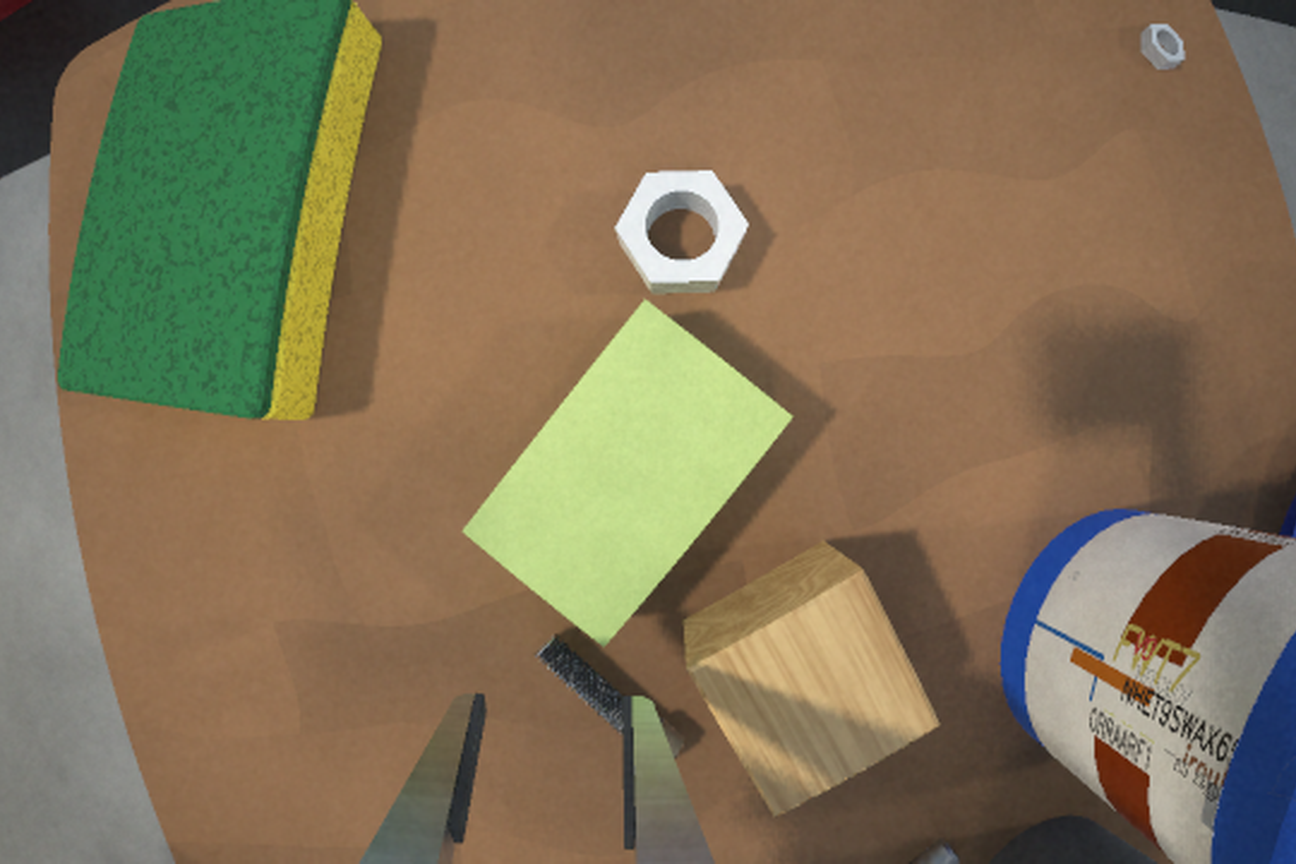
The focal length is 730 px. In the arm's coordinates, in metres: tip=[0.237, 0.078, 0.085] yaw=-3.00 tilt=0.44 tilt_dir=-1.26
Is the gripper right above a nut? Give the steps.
Nut: at (697, 200)
Spot straight below the gripper: (588, 622)
Gap right in the picture ~ 0.026 m
Gap up in the picture ~ 0.098 m
Picture right, in the arm's axes = (cos(yaw), sin(yaw)) = (cos(-3.00), sin(-3.00)) = (-0.990, -0.141)
Picture up, in the arm's axes = (-sin(yaw), cos(yaw)) = (0.141, -0.990)
Move = gap right * picture right + gap up * picture up = 0.026 * (-0.990, -0.141) + 0.098 * (0.141, -0.990) = (-0.012, -0.101) m
Goal = tip + move = (0.237, 0.078) + (-0.012, -0.101) = (0.225, -0.023) m
Length of the move = sqrt((-0.012)**2 + (-0.101)**2) = 0.102 m
Lined up (within 0.02 m)? 0.102 >= 0.02, so no
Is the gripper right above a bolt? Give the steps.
Bolt: at (594, 687)
Spot straight below the gripper: (588, 622)
Gap right in the picture ~ 0.002 m
Gap up in the picture ~ -0.013 m
Picture right, in the arm's axes = (cos(yaw), sin(yaw)) = (cos(-3.00), sin(-3.00)) = (-0.990, -0.141)
Picture up, in the arm's axes = (-sin(yaw), cos(yaw)) = (0.141, -0.990)
Move = gap right * picture right + gap up * picture up = 0.002 * (-0.990, -0.141) + (-0.013) * (0.141, -0.990) = (-0.004, 0.013) m
Goal = tip + move = (0.237, 0.078) + (-0.004, 0.013) = (0.233, 0.091) m
Length of the move = sqrt((-0.004)**2 + 0.013**2) = 0.014 m
Lined up (within 0.02 m)? 0.014 < 0.02, so yes
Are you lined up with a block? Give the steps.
Block: at (627, 474)
Spot straight below the gripper: (588, 622)
Gap right in the picture ~ 0.010 m
Gap up in the picture ~ 0.038 m
Picture right, in the arm's axes = (cos(yaw), sin(yaw)) = (cos(-3.00), sin(-3.00)) = (-0.990, -0.141)
Picture up, in the arm's axes = (-sin(yaw), cos(yaw)) = (0.141, -0.990)
Move = gap right * picture right + gap up * picture up = 0.010 * (-0.990, -0.141) + 0.038 * (0.141, -0.990) = (-0.005, -0.039) m
Goal = tip + move = (0.237, 0.078) + (-0.005, -0.039) = (0.232, 0.039) m
Length of the move = sqrt((-0.005)**2 + (-0.039)**2) = 0.039 m
Lined up (within 0.02 m)? 0.039 >= 0.02, so no
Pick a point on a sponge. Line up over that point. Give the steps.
Sponge: at (219, 207)
Spot straight below the gripper: (588, 622)
Gap right in the picture ~ -0.085 m
Gap up in the picture ~ 0.099 m
Picture right, in the arm's axes = (cos(yaw), sin(yaw)) = (cos(-3.00), sin(-3.00)) = (-0.990, -0.141)
Picture up, in the arm's axes = (-sin(yaw), cos(yaw)) = (0.141, -0.990)
Move = gap right * picture right + gap up * picture up = -0.085 * (-0.990, -0.141) + 0.099 * (0.141, -0.990) = (0.098, -0.086) m
Goal = tip + move = (0.237, 0.078) + (0.098, -0.086) = (0.335, -0.008) m
Length of the move = sqrt(0.098**2 + (-0.086)**2) = 0.130 m
Already lined up (within 0.02 m)? 0.130 >= 0.02, so no
